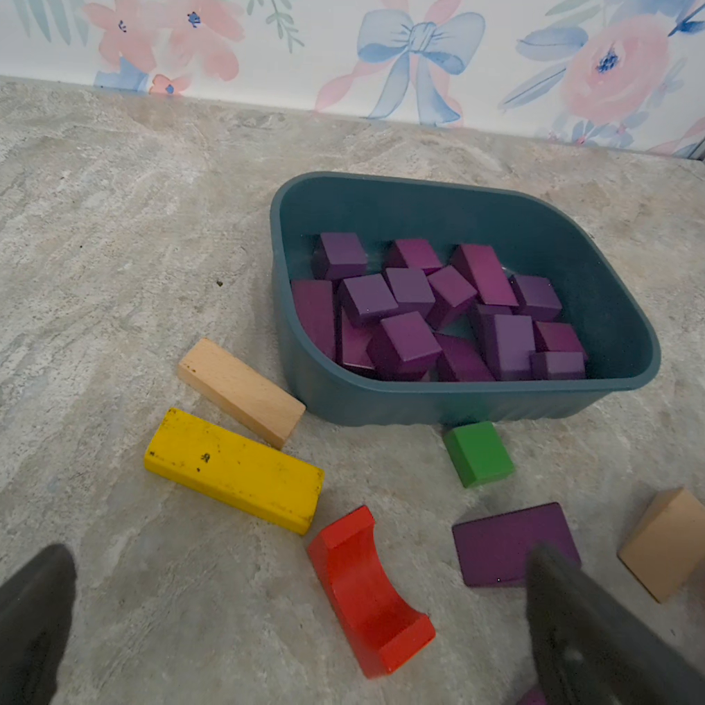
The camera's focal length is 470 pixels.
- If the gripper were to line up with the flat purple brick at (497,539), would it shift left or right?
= right
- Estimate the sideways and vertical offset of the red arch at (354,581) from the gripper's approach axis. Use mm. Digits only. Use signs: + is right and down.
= (25, 124)
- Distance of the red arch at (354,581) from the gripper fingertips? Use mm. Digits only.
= 148
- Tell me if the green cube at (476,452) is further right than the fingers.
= Yes
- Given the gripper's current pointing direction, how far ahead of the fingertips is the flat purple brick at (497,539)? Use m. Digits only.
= 0.098
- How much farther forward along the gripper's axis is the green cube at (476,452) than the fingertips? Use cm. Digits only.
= 14.3
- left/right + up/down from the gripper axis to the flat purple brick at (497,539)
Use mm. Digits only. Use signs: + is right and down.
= (100, 124)
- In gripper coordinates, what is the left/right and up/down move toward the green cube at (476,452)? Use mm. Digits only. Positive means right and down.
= (102, 113)
